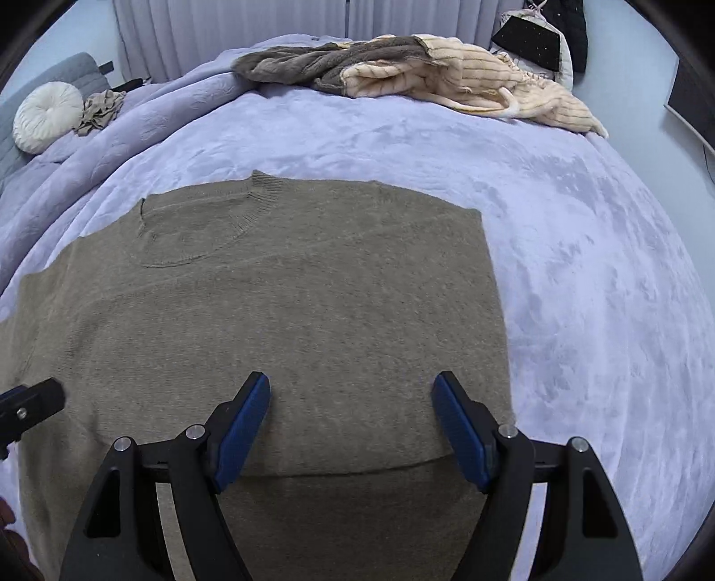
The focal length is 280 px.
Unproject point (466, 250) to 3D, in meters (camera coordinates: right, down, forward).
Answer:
(0.079, -0.037, 0.171)

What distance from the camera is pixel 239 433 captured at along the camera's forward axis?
0.263ft

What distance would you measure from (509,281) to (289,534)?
203 millimetres

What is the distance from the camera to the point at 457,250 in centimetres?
17.2

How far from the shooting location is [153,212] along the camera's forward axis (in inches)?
7.94

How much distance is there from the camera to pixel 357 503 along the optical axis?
0.104m

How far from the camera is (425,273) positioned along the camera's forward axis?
0.164m

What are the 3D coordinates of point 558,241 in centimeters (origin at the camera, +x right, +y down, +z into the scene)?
(18.4, -5.6, 18.7)

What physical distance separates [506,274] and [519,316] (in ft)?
0.107

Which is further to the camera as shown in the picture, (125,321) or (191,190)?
(191,190)

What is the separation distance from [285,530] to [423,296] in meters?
0.148

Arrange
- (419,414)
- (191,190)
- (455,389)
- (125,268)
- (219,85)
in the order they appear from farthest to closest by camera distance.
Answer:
1. (219,85)
2. (191,190)
3. (125,268)
4. (419,414)
5. (455,389)

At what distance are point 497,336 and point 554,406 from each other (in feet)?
0.197

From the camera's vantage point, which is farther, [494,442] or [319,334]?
[319,334]

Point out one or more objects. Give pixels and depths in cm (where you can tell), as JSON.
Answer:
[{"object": "lilac bed cover", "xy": [581, 267], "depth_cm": 17.4}, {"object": "round white cushion", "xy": [46, 116]}, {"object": "small beige garment", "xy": [101, 109]}]

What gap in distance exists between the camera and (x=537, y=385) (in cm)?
13.3

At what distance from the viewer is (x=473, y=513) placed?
0.310ft

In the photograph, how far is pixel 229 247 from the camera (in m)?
0.183
